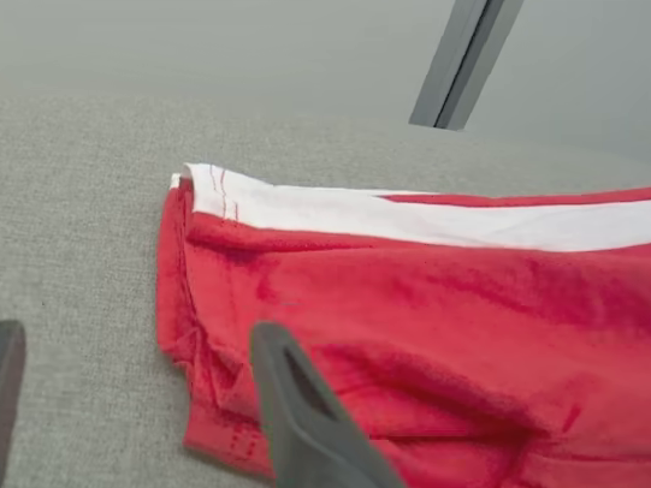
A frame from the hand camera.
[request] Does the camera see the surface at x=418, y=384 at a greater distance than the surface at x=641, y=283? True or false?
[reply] false
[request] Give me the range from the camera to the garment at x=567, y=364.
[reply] approximately 0.195m
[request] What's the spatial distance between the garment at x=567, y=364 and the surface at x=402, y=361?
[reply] approximately 0.052m
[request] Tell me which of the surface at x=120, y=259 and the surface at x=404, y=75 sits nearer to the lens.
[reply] the surface at x=120, y=259
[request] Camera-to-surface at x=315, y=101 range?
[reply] approximately 0.680m
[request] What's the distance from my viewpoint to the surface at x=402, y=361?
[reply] approximately 0.177m
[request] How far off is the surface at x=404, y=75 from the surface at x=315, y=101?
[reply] approximately 0.094m
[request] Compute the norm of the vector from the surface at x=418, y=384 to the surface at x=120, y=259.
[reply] approximately 0.110m
